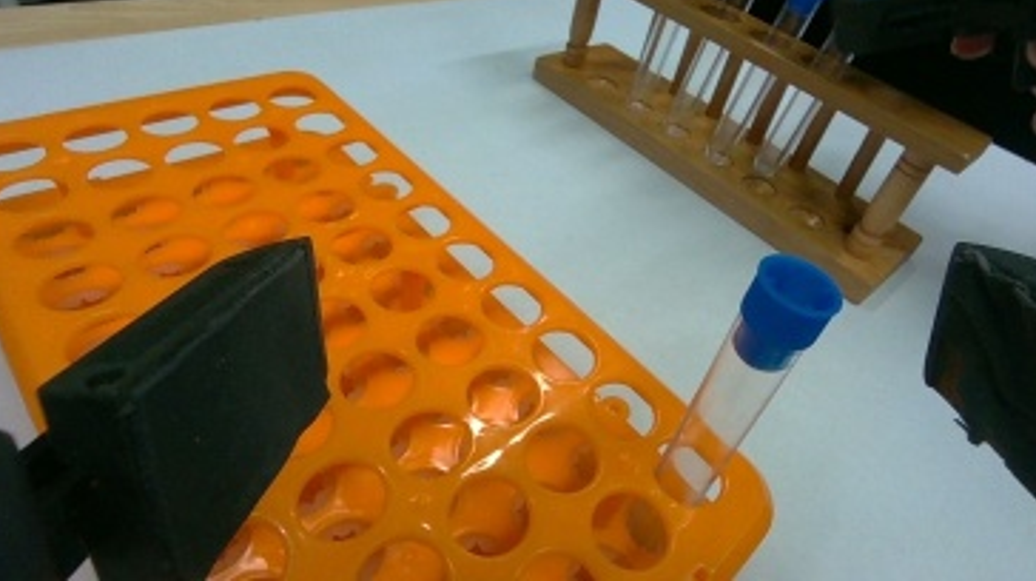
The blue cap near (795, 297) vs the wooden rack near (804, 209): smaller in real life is the blue cap.
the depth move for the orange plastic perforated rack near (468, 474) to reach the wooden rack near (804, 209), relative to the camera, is farther
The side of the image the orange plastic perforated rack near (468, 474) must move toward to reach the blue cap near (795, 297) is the right.
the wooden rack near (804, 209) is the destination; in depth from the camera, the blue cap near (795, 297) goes farther
